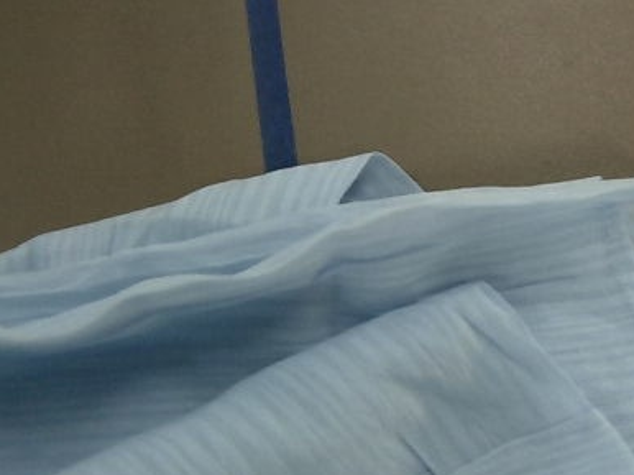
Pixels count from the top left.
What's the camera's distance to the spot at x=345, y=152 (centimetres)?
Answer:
23.3 centimetres
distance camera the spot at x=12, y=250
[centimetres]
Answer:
22.9 centimetres
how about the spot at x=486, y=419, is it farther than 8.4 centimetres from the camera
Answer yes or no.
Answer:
Yes
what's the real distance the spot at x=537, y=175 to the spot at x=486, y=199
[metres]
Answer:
0.023 metres
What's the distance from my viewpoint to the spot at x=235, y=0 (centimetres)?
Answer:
24.6 centimetres
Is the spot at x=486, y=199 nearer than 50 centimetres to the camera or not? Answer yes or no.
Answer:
Yes
